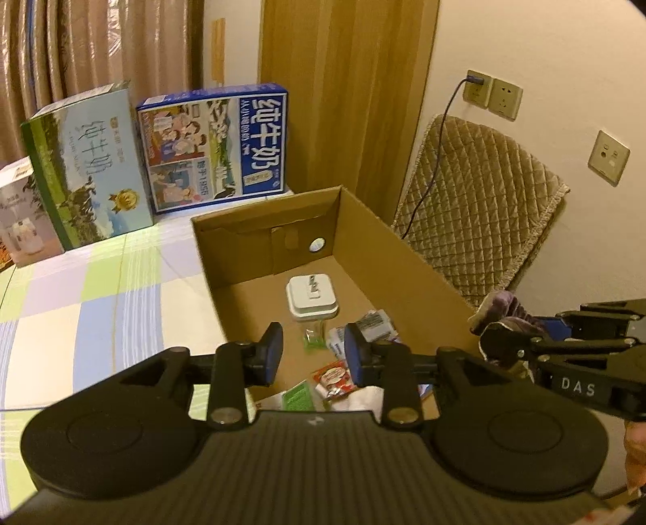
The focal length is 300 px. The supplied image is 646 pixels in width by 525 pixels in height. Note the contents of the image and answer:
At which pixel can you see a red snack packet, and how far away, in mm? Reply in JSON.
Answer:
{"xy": [333, 373], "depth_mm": 317}

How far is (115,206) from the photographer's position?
46.2cm

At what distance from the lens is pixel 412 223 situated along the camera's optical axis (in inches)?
34.55

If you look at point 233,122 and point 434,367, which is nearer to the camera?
point 434,367

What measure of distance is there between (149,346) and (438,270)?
0.743 meters

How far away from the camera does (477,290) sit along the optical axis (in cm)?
69.3

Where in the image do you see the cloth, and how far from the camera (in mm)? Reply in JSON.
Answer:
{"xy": [500, 311], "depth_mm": 179}

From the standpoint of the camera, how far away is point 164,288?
421mm

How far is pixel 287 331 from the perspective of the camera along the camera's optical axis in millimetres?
386

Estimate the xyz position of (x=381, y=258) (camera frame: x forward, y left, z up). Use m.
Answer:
(0.382, -0.085, -0.003)

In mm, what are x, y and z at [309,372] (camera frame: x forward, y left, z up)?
(344, 6, -141)

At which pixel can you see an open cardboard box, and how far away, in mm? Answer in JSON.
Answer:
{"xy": [407, 258], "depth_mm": 334}

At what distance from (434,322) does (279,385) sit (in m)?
0.193

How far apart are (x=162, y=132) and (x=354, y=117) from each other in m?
0.486

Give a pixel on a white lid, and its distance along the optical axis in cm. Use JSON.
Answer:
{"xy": [311, 297], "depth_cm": 39.4}

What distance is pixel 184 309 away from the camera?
398 mm

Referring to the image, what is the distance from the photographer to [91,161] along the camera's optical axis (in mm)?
386

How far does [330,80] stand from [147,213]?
50.2cm

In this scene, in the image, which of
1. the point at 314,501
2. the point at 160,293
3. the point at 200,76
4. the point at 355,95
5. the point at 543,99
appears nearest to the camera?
the point at 314,501

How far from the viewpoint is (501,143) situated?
1.879 ft

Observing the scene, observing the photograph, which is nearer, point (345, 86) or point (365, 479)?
point (365, 479)
